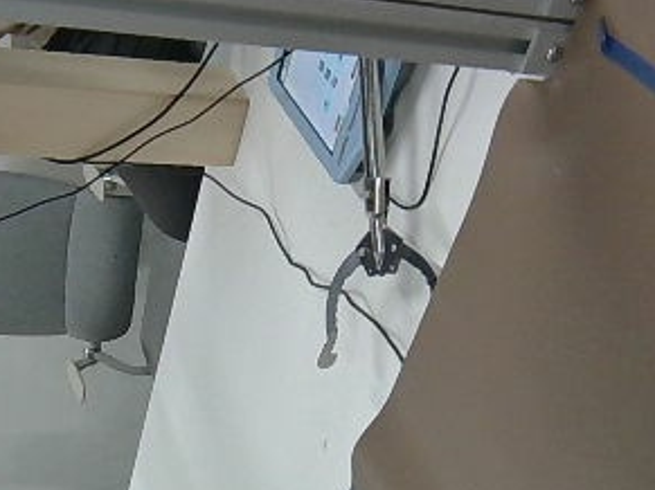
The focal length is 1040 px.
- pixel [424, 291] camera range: 0.914 meters
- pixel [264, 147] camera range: 1.231 meters
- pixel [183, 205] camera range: 1.507 meters
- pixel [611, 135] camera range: 0.567 meters
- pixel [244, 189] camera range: 1.289 meters
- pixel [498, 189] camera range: 0.652 meters
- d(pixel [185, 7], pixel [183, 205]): 1.022 meters
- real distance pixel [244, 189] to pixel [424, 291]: 0.432 meters
